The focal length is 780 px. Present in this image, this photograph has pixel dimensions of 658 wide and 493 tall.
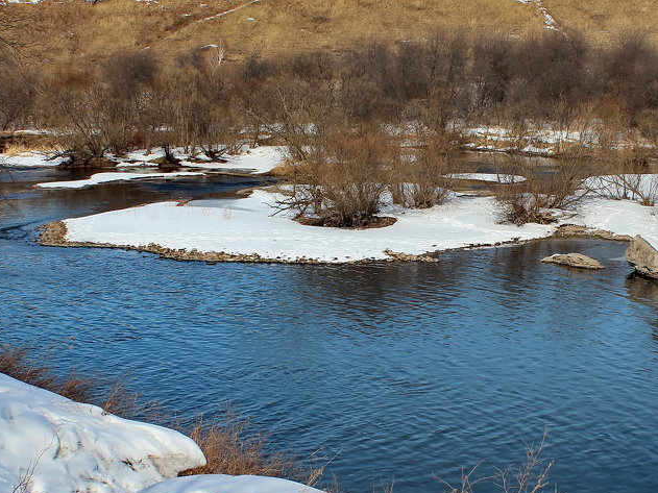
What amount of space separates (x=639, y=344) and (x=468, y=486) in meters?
10.9

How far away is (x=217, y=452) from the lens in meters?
12.1

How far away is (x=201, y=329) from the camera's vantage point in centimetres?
2325

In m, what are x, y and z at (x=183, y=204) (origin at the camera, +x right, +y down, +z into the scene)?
(-7.48, -2.12, 42.23)

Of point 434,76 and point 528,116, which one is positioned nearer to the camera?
point 528,116

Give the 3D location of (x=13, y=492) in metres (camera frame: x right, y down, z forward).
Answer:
(-3.01, 2.38, 7.82)

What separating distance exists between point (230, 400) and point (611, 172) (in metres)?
32.5

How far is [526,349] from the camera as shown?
2144 cm

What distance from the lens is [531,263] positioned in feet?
106

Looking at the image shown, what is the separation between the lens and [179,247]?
34.5 m

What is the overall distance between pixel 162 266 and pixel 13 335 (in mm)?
10091

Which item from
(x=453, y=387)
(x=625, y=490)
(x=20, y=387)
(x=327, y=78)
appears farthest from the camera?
(x=327, y=78)

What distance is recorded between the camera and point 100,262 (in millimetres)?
32322

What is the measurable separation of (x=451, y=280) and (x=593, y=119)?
31.3m

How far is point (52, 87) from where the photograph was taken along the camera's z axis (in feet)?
235

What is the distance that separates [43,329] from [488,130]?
54021 millimetres

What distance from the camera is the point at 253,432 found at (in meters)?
15.9

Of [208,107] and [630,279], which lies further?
[208,107]

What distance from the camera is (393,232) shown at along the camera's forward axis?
37.5 m

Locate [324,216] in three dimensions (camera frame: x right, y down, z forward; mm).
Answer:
(-156, -1492, 39580)

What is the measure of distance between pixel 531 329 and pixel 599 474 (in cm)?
951

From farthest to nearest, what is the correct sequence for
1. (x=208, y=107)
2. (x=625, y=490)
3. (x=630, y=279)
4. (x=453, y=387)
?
(x=208, y=107), (x=630, y=279), (x=453, y=387), (x=625, y=490)

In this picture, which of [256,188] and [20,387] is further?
[256,188]
